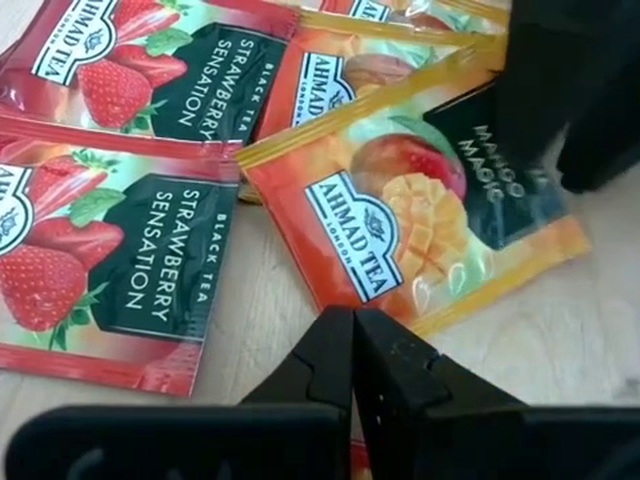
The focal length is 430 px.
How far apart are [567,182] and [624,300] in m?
0.04

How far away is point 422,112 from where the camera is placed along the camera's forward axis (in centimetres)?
11.9

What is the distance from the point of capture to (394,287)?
10.3cm

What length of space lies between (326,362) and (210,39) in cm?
10.5

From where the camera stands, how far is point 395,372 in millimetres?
70

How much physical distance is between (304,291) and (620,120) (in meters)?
0.09

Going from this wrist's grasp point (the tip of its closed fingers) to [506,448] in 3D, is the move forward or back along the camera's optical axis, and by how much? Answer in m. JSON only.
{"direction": "back", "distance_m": 0.069}

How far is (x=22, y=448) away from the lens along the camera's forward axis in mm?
36

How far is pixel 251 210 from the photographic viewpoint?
11.4 centimetres

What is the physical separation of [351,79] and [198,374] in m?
0.09

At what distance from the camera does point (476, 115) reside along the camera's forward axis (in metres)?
0.12

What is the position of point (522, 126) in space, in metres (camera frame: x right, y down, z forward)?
(0.055, -0.031, 0.120)

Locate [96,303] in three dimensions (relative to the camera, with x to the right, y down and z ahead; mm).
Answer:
(-50, 14, 96)

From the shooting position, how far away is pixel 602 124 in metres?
0.11

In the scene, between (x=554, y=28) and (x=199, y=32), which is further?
(x=199, y=32)

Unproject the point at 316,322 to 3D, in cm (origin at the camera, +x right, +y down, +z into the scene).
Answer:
(-0.1, 1.7, 9.3)

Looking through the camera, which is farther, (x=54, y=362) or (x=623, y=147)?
(x=623, y=147)

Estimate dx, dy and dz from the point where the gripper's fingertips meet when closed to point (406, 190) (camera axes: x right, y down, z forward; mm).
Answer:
(14, -32, 1)

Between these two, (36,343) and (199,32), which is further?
(199,32)

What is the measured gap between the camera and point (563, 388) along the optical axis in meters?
0.10

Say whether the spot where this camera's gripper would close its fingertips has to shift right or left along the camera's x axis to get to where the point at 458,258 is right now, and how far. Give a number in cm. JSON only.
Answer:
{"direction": "right", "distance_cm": 2.6}

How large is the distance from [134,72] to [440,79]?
0.09m

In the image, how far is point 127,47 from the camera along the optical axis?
12.6cm

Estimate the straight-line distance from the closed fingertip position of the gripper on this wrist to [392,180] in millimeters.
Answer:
36
